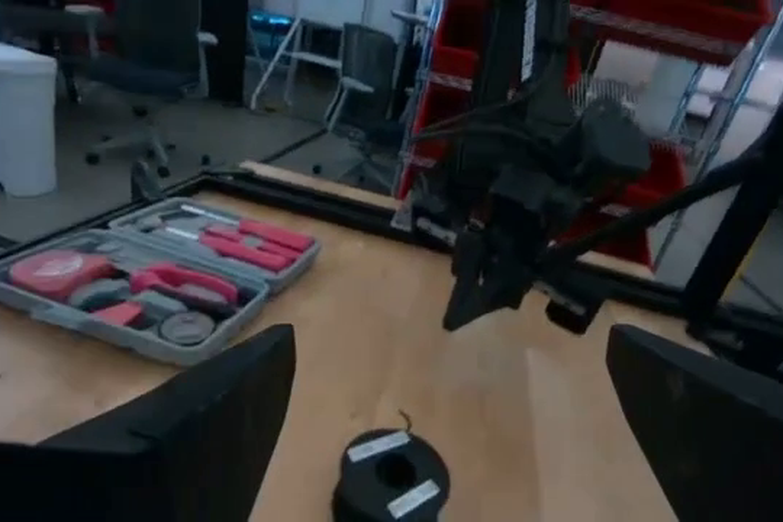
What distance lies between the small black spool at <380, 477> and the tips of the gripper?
Looks like 20.5 cm.
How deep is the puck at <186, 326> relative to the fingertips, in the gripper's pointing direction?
I'd say 24.4 cm.
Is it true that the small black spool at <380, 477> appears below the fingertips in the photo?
Yes.
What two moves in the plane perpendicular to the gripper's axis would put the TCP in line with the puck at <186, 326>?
Aligning the claw with the puck at <186, 326> in the gripper's frame takes 19.4 cm to the left and 12.2 cm down.
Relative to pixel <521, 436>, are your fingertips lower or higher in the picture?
In the picture, the fingertips appear higher than pixel <521, 436>.
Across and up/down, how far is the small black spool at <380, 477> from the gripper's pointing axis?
It's 2.8 cm to the left and 16.1 cm down.
